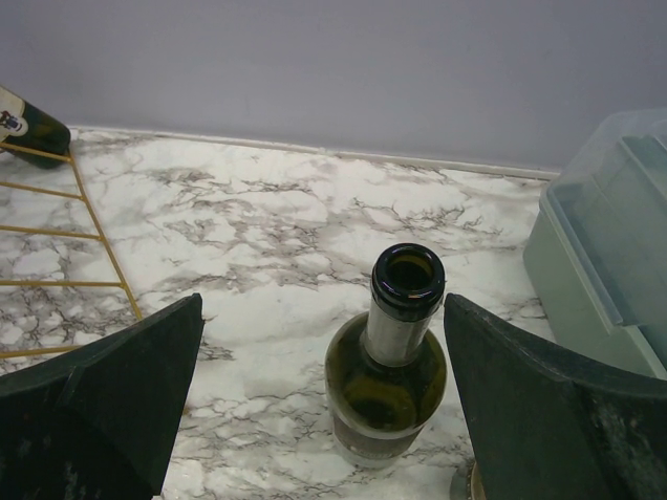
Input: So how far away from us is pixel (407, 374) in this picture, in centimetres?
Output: 21.3 cm.
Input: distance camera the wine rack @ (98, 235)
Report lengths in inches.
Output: 21.2 in.
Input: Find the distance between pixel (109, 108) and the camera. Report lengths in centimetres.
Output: 64.6 cm.
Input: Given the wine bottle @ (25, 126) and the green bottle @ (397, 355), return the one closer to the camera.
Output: The green bottle.
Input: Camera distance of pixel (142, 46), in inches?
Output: 21.6 in.
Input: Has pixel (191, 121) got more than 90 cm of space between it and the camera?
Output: No.
